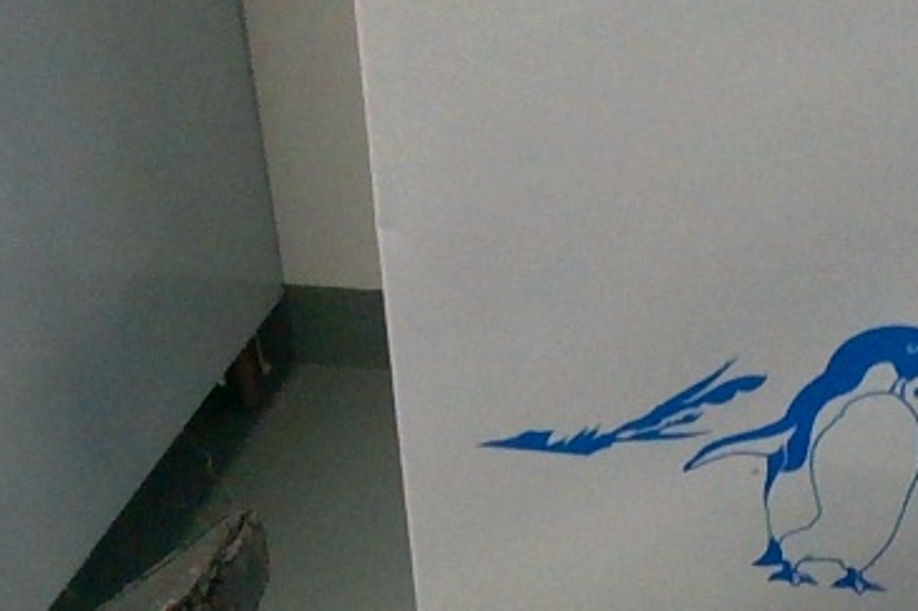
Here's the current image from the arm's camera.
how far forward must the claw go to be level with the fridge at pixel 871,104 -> Around 23.3 centimeters.
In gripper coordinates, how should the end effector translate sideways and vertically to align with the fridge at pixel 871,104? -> 8.5 centimeters right, 2.3 centimeters down.
